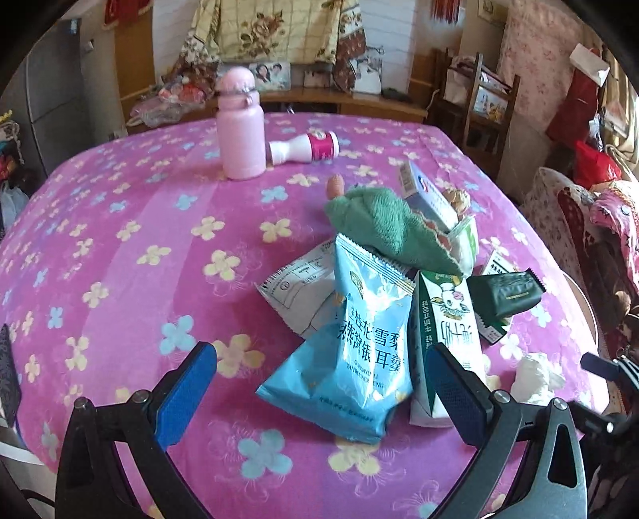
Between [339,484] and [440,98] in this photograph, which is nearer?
[339,484]

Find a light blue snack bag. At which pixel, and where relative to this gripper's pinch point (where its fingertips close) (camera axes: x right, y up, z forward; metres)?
(360, 351), offset (0.025, -0.010, 0.007)

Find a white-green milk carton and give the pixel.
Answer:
(447,343)

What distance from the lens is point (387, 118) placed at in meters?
1.204

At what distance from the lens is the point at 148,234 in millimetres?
254

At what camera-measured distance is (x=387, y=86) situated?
4.162 ft

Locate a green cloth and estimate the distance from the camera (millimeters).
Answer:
[383,223], 186 millimeters

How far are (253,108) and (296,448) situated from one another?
1.219 feet

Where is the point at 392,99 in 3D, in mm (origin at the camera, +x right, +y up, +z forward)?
(477, 1139, 1244)

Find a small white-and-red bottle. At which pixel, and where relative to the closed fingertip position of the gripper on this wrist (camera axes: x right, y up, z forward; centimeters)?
[304, 149], offset (-2.3, 23.2, 22.1)

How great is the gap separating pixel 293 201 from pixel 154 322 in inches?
8.54

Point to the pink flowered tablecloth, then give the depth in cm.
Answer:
(119,248), 23.7 cm

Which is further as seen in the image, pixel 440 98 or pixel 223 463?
pixel 440 98

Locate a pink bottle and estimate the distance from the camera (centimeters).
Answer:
(239, 128), 27.3 centimeters

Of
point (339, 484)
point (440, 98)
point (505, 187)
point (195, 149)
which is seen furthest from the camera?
point (505, 187)

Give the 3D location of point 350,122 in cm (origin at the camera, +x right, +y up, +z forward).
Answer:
(8.8, 42.0, 58.0)

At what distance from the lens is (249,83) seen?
0.238m

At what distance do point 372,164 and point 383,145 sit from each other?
130 mm

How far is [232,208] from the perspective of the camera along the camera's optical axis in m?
0.289

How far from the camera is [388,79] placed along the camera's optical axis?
1.228 metres

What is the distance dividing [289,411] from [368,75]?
1.782 meters

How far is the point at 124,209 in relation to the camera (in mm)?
288

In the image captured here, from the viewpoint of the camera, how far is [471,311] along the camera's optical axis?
0.552 feet
